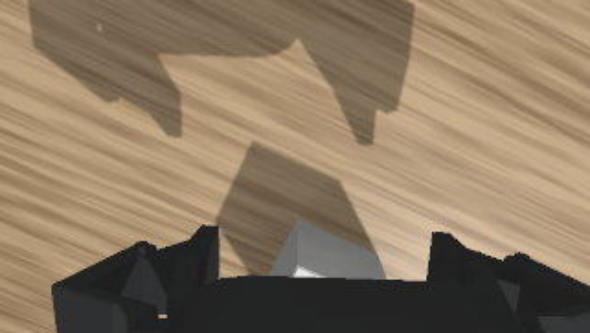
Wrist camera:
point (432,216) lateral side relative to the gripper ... Right
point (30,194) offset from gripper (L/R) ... 0.14 m left
